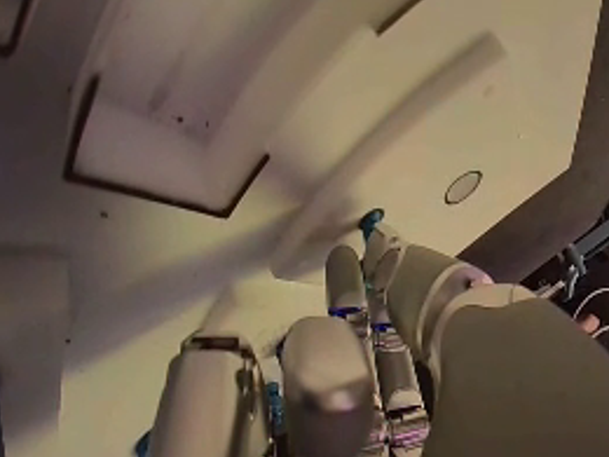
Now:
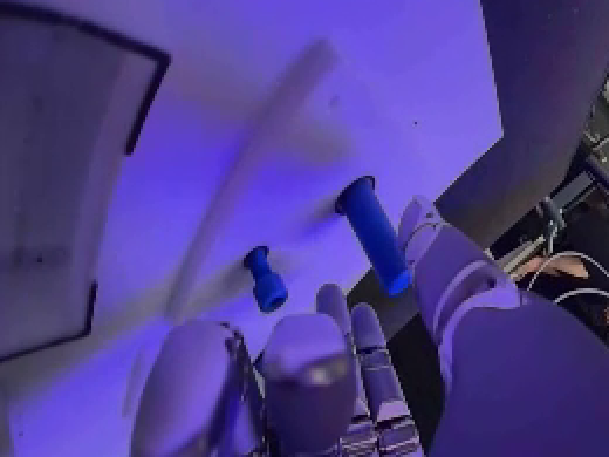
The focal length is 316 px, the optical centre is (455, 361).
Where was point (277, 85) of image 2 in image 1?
[451, 58]
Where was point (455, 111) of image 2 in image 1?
[546, 134]
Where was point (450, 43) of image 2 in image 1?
[564, 72]
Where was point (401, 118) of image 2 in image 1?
[513, 128]
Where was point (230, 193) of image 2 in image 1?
[381, 142]
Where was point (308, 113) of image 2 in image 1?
[462, 94]
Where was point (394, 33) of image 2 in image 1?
[535, 50]
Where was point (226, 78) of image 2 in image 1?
[422, 30]
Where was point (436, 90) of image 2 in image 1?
[541, 110]
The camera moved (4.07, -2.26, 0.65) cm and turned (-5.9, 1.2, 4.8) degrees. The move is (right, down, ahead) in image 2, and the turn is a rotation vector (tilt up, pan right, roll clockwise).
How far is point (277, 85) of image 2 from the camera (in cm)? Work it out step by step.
Match in image 1: (451, 58)
Lens distortion: too large to triangulate
Estimated depth ≈ 6.8 cm
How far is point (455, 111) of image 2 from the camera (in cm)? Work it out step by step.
Match in image 1: (546, 134)
Lens distortion: too large to triangulate
Estimated depth ≈ 14.7 cm
